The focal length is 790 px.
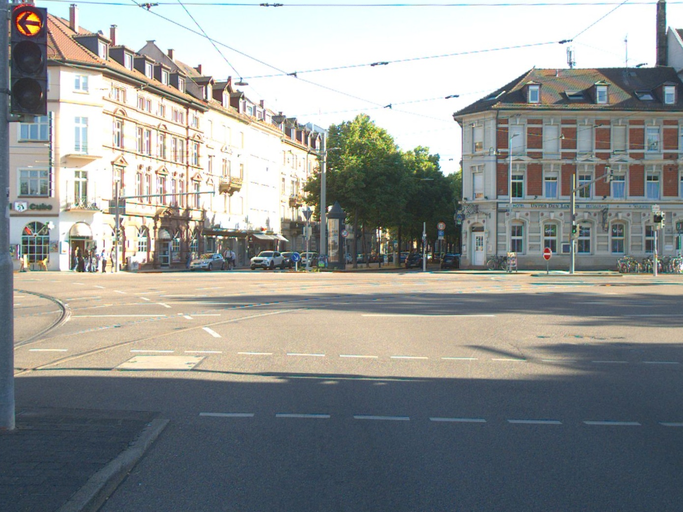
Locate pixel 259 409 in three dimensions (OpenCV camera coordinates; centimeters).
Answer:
(-77, 138, 745)

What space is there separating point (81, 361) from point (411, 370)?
4069 millimetres

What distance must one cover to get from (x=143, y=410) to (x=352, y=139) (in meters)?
62.0

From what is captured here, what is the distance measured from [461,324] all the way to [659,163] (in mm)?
48626

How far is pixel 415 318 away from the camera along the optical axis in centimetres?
1622

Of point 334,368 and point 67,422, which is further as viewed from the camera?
point 334,368

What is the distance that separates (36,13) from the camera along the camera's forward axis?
609cm

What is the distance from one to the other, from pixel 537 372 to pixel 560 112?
5131 centimetres

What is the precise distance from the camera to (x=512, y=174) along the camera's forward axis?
5824cm

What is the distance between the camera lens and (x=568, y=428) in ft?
22.2

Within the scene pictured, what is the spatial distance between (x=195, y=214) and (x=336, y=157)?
49.3 ft

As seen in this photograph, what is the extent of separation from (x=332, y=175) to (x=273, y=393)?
2410 inches

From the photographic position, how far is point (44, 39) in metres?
5.97

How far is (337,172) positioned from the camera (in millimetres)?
67267

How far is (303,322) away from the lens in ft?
48.8

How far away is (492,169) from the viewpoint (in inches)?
2283

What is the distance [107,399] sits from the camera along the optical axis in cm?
744

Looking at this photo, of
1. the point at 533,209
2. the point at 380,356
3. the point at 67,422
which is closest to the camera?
the point at 67,422

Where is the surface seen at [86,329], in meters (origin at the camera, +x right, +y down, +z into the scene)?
(-4.35, 1.19, 13.44)

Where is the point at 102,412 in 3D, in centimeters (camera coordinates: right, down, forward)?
(-210, 131, 696)

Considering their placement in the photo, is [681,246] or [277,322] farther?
[681,246]

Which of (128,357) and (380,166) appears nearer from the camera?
(128,357)

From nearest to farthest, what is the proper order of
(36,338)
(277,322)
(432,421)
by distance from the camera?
(432,421) → (36,338) → (277,322)
